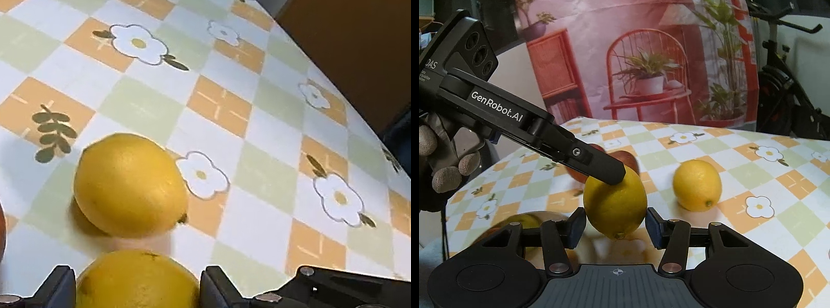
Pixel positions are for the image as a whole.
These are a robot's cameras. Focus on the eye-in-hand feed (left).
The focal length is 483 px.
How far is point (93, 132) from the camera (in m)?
0.329
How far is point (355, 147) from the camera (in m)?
0.456
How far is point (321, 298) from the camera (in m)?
0.207
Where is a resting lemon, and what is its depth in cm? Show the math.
Pixel: (129, 184)
Opposite edges: (73, 186), (186, 186)
Apparent size = 186 - 73 = 113 px
Physical size ≈ 6.2 cm
Depth = focal length * physical size / apparent size = 483 * 6.2 / 113 = 26.5 cm
